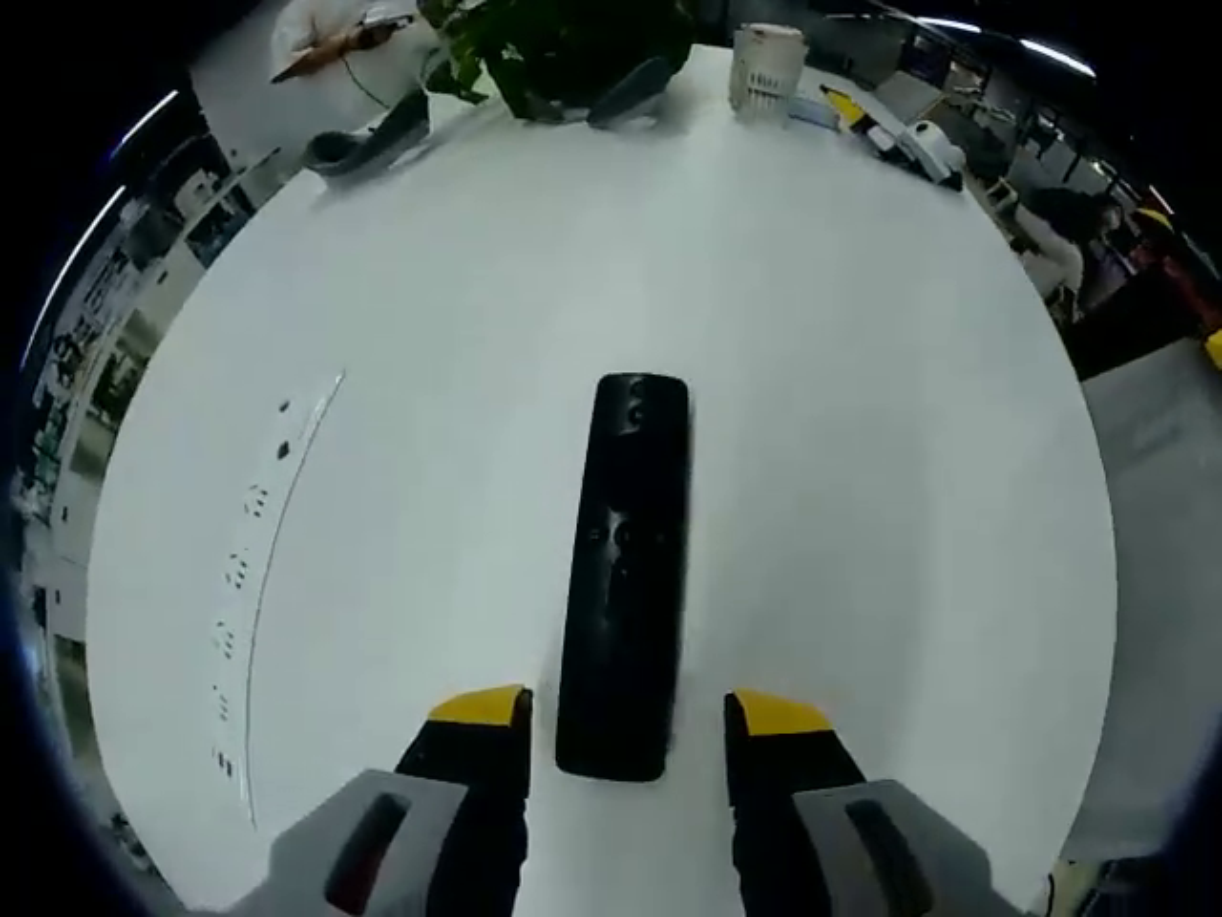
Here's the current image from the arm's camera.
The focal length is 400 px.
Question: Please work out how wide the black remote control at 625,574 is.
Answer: 3.7 cm

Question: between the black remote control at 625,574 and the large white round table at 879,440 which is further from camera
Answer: the large white round table

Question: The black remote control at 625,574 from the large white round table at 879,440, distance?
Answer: 13.5 cm

